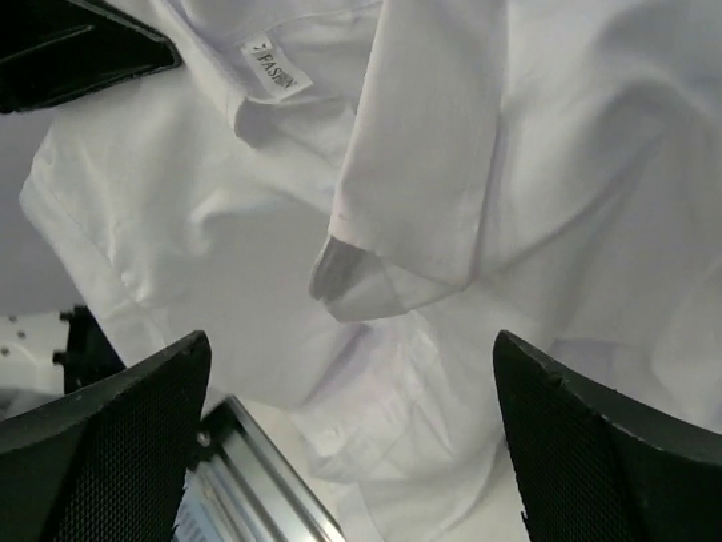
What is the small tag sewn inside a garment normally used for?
It normally shows information such as the brand, size or care instructions.

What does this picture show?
A crumpled white garment fills most of the view, with two dark textured gripper fingers at the lower corners and a metal-looking strip near the bottom left.

Is it more than 7 centimeters from the camera to the point at (529, 496)?
Yes.

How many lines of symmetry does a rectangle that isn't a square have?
It has two lines of symmetry.

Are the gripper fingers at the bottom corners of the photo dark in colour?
Yes, both of them are dark.

I'm wondering how far the shirt located at (549, 145) is from the point at (245, 533). Report lengths in centimetres. A rough figure will do. Tell me briefly.
About 44 centimeters.

Depth-wise, which is further back, the point at (482, 426) or the shirt located at (549, 145)? Tell me briefly.
That would be the point at (482, 426).

